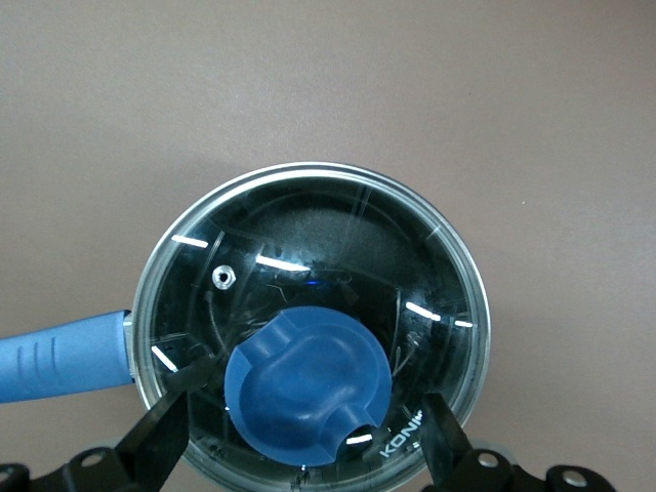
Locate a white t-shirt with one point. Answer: can't see any white t-shirt
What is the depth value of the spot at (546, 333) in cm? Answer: 28.9
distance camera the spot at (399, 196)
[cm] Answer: 18.8
